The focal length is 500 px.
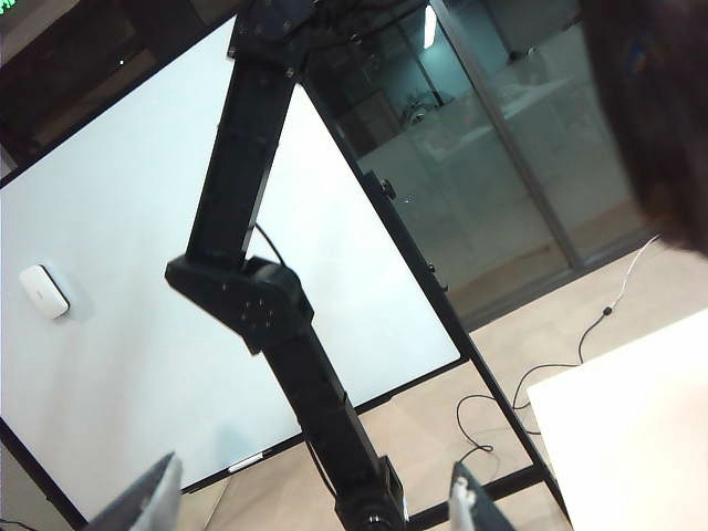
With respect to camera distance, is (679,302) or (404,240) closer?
(404,240)

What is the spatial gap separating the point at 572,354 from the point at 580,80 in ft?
4.748

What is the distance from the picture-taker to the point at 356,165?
105.2 centimetres

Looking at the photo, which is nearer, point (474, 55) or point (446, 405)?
point (446, 405)

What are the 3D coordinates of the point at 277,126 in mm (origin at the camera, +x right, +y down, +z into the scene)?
(-72, -119, 435)

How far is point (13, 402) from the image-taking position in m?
1.312

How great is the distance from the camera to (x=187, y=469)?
1303mm

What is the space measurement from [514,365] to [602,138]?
4.343ft

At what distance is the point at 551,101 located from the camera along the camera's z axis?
2685 millimetres

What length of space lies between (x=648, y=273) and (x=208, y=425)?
6.935 feet

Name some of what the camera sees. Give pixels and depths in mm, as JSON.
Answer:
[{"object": "table", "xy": [632, 431], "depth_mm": 587}, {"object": "whiteboard", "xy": [134, 298], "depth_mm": 1196}]

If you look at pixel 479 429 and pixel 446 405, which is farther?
pixel 446 405

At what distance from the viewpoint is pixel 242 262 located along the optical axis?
1.543 feet

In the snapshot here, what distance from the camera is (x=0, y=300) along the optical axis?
124.0cm

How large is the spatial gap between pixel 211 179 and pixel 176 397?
0.962 meters

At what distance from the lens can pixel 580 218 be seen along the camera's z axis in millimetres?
2810

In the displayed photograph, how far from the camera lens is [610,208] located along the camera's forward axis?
9.087 feet

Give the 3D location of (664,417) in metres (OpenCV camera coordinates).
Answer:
(0.348, 0.176, 0.578)
